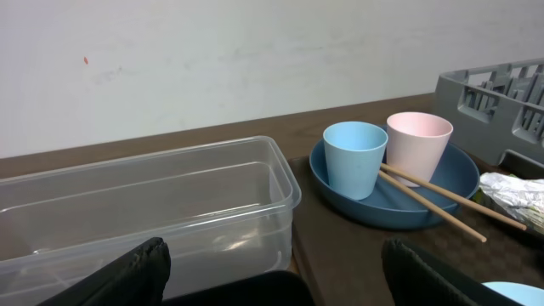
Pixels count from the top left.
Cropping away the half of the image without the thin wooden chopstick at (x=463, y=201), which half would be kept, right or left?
right
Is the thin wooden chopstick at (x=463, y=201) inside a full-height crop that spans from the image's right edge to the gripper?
yes
